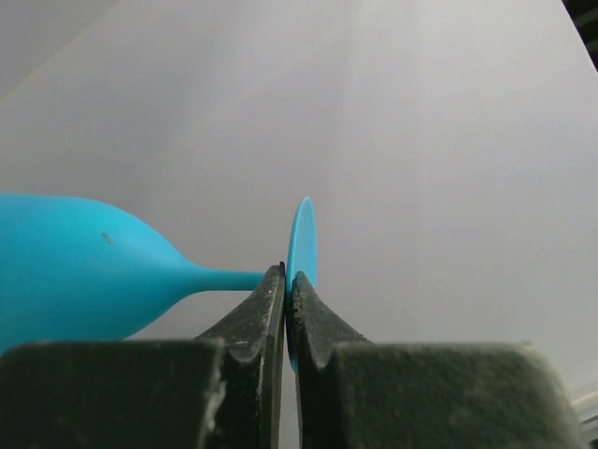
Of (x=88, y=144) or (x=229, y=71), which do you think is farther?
(x=88, y=144)

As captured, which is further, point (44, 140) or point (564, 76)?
point (44, 140)

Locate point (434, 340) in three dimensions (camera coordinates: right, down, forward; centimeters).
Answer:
(25.3, 20.0, 64.6)

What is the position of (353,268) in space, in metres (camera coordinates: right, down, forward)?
(0.104, 0.071, 0.623)

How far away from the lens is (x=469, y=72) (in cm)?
53.1

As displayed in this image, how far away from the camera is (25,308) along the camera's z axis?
13.7cm

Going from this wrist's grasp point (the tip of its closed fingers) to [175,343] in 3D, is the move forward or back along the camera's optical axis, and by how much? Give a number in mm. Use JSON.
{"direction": "back", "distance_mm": 116}

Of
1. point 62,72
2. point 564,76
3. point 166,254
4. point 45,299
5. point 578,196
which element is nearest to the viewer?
point 45,299

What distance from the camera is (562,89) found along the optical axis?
1.716 feet

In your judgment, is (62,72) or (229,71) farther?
(62,72)

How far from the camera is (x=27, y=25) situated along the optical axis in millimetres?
543

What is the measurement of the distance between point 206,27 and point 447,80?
0.380 metres

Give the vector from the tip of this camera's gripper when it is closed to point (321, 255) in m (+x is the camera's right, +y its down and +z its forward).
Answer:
(0.052, 0.030, 0.472)

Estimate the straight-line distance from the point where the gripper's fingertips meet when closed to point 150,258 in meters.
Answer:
0.061

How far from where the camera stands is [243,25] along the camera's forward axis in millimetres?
565

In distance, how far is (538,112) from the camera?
53.4cm

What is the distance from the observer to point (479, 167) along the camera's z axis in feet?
1.843

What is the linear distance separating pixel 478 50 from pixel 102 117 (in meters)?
0.608

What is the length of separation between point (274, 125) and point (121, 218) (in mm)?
453

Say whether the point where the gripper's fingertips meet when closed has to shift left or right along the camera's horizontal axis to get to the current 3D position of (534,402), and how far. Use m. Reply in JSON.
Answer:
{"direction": "right", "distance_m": 0.022}

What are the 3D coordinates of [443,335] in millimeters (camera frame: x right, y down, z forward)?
(266, 191, 641)

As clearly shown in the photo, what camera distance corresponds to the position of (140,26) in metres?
0.589

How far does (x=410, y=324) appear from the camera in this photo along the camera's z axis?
64.1 centimetres

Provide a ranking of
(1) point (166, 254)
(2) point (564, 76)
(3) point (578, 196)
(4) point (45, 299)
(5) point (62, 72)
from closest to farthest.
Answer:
(4) point (45, 299)
(1) point (166, 254)
(2) point (564, 76)
(3) point (578, 196)
(5) point (62, 72)

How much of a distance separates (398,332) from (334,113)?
389 mm

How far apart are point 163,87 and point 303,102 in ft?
0.764

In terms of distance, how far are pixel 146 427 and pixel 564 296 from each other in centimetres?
75.7
